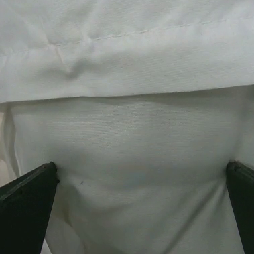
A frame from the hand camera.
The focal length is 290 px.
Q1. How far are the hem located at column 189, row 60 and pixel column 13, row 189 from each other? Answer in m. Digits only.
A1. 0.085

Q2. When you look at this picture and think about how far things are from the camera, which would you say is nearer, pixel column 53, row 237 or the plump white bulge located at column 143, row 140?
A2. plump white bulge located at column 143, row 140

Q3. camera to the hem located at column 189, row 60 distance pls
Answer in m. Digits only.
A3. 0.119

